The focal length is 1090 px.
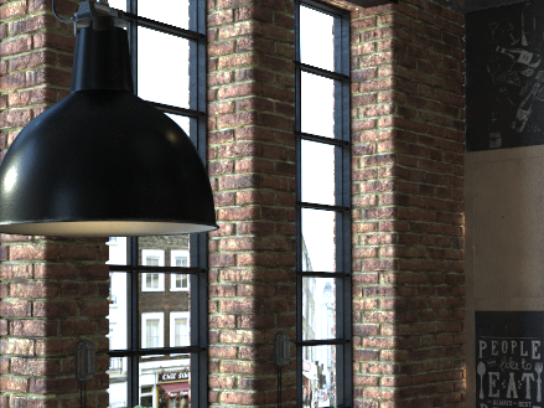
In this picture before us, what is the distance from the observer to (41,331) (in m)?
3.62

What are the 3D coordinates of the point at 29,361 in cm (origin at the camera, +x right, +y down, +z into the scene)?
(-83, 54, 364)

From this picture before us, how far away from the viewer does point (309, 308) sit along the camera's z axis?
5500 mm

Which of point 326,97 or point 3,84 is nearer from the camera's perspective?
point 3,84

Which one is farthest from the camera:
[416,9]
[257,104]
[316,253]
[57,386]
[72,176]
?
[416,9]

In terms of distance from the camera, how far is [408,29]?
589 cm

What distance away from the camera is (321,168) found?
5668 mm

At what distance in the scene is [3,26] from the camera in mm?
3825

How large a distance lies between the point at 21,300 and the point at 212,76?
156 cm

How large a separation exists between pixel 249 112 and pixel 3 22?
1.24m

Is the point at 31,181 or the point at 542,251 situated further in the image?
the point at 542,251

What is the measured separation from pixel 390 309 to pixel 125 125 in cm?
355

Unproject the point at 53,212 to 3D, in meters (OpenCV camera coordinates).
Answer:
(-0.44, 0.02, 2.20)

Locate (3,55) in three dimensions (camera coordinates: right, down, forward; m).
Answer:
(-0.95, -0.53, 3.82)

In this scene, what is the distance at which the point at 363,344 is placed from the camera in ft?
18.7

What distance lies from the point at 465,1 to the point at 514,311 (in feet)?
5.58

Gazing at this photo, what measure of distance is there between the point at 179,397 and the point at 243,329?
1.31ft

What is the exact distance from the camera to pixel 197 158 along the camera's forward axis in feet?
7.86

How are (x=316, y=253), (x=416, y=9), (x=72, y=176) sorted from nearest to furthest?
(x=72, y=176) → (x=316, y=253) → (x=416, y=9)

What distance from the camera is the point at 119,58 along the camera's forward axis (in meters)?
2.43

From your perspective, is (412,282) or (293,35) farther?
(412,282)

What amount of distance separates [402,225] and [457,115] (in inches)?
35.7

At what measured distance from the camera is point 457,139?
20.6ft
